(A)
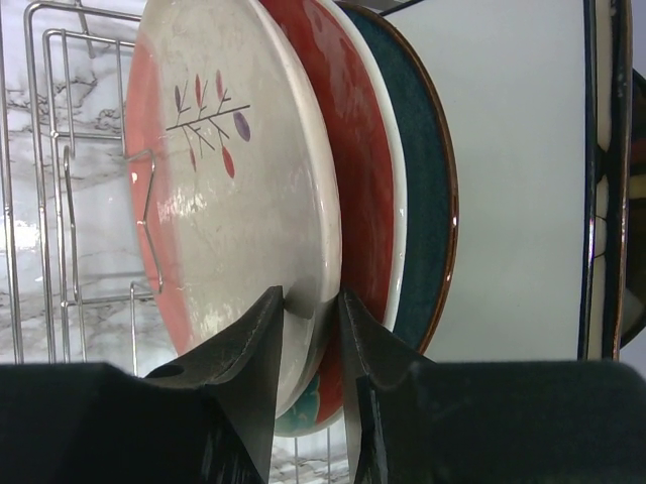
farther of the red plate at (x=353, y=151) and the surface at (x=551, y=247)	the surface at (x=551, y=247)
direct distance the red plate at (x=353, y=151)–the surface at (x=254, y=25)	6.7 centimetres
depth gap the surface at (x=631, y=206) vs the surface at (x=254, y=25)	5.0 centimetres
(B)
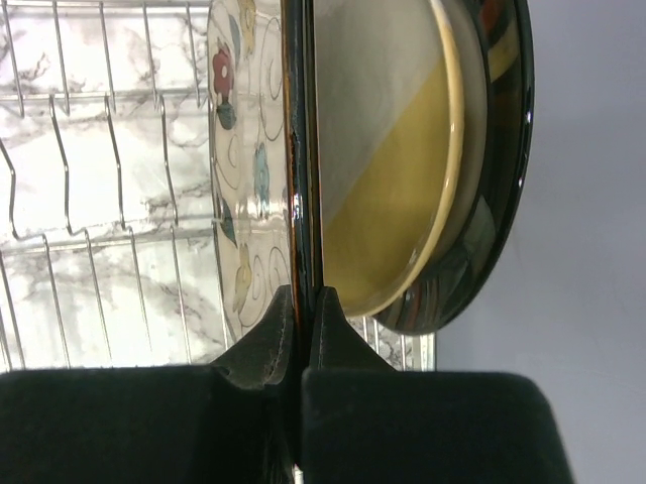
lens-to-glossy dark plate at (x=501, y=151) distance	13.8 centimetres
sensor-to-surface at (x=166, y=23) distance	30.8 centimetres
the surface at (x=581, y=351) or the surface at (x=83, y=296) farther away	the surface at (x=83, y=296)
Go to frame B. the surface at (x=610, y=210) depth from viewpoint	21.7 centimetres
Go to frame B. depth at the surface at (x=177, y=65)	31.3 centimetres
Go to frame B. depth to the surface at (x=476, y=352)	35.0 centimetres
